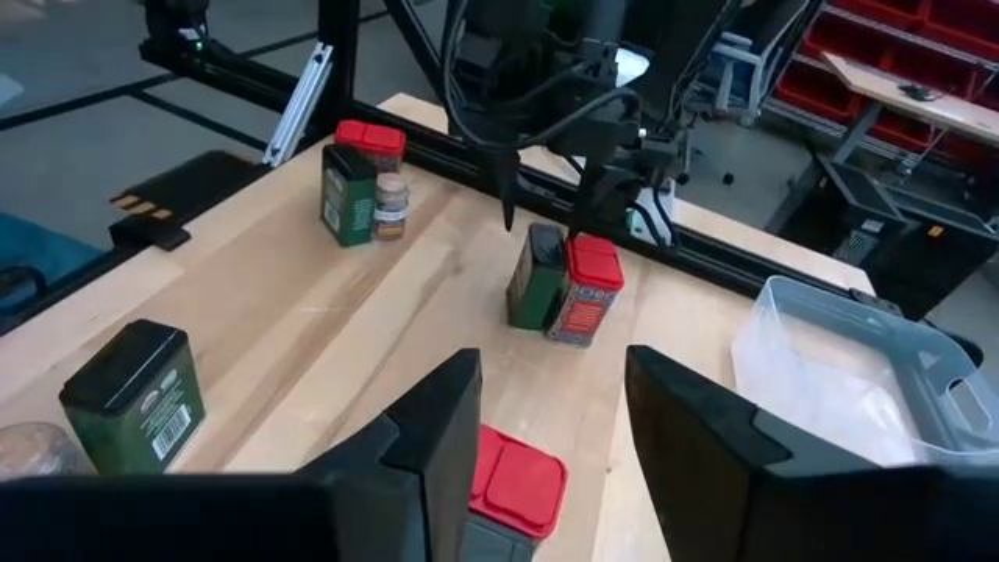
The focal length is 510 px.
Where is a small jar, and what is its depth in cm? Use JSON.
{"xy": [394, 192], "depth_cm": 48.3}
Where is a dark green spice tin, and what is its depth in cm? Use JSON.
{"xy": [130, 397], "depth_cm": 25.0}
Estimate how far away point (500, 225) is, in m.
0.583
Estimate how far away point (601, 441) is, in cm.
39.5
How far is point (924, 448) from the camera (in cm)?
47.4
